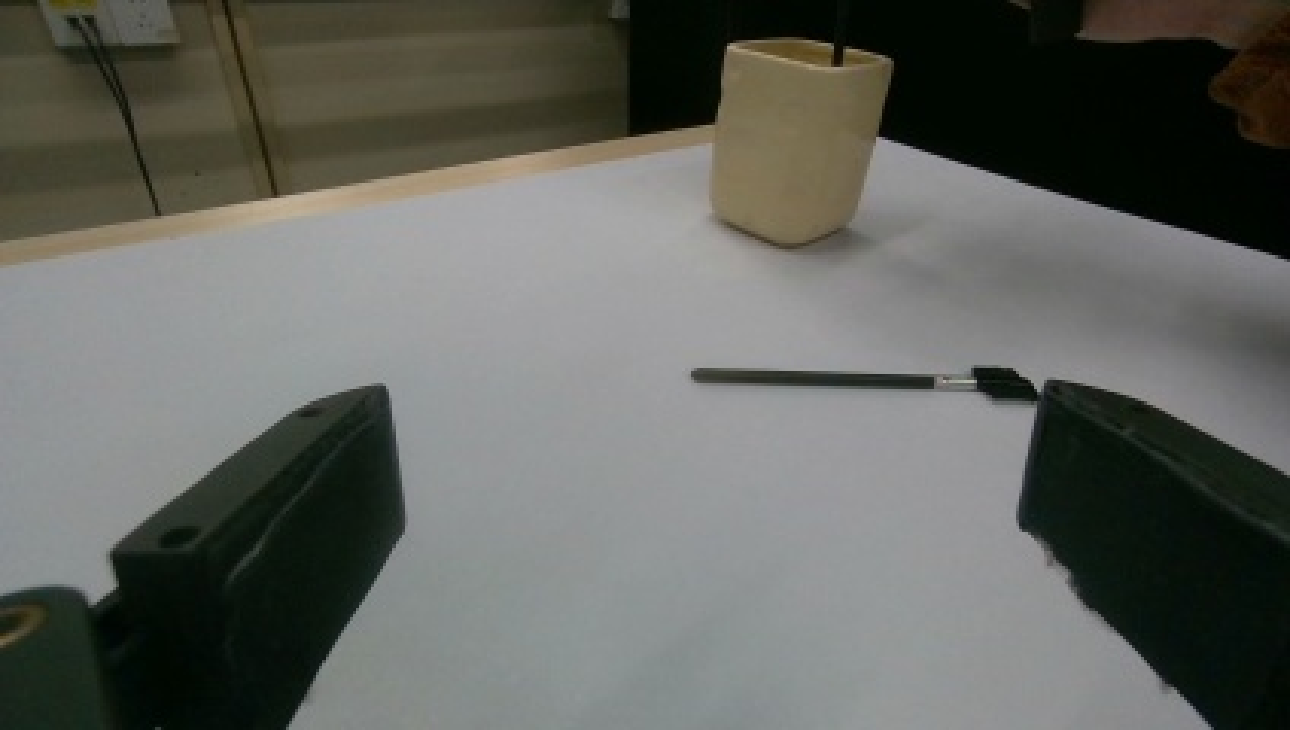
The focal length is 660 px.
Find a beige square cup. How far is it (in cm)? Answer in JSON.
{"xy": [798, 114], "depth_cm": 37.1}
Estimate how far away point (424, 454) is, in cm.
24.8
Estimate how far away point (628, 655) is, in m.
0.187
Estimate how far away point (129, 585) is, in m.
0.055
